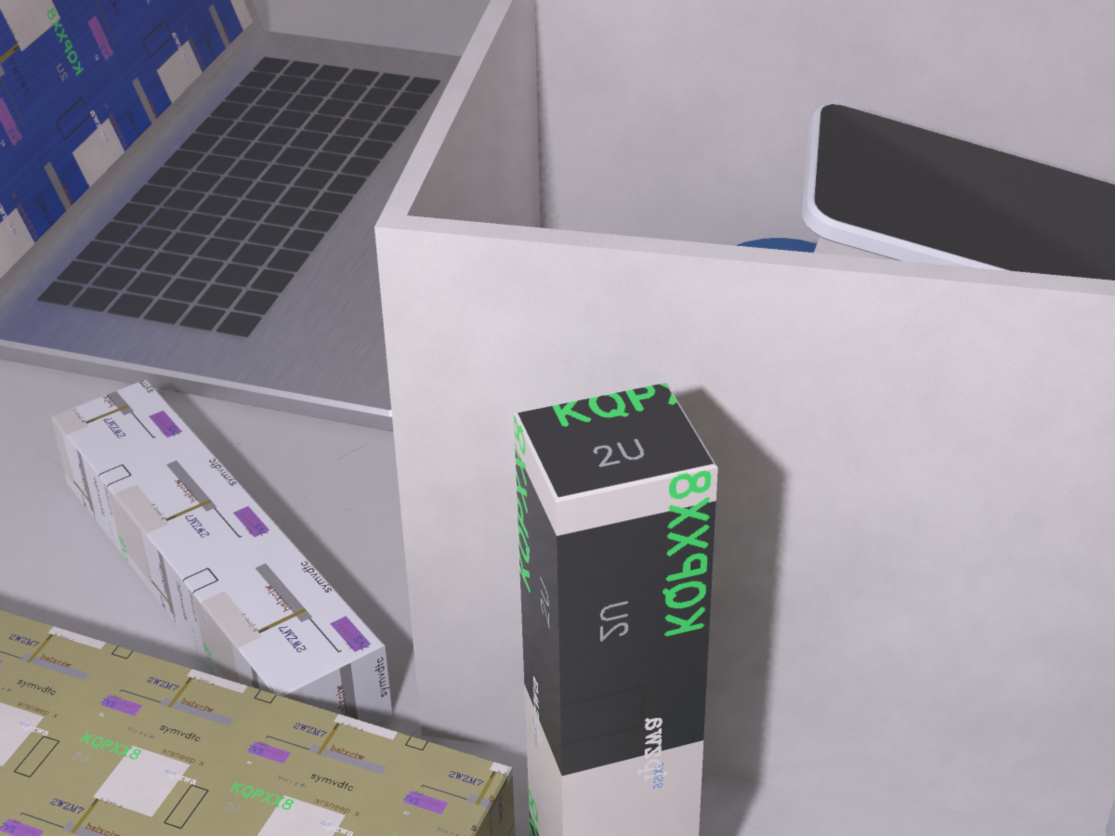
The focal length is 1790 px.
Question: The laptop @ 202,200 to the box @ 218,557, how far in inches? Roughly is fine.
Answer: About 12 in.

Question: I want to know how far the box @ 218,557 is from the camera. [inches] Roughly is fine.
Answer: Roughly 27 in from the viewpoint.

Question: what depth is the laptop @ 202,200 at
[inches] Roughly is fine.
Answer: It's roughly 37 in from the lens.

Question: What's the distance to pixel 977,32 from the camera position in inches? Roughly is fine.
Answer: Depth: 26 in.

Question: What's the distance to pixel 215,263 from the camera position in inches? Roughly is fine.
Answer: Around 35 in.

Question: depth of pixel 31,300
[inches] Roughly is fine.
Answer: 34 in.

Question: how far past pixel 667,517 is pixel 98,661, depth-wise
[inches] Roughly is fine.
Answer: It's 6 in farther away.

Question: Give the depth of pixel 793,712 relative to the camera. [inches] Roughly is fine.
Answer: The depth is 24 in.

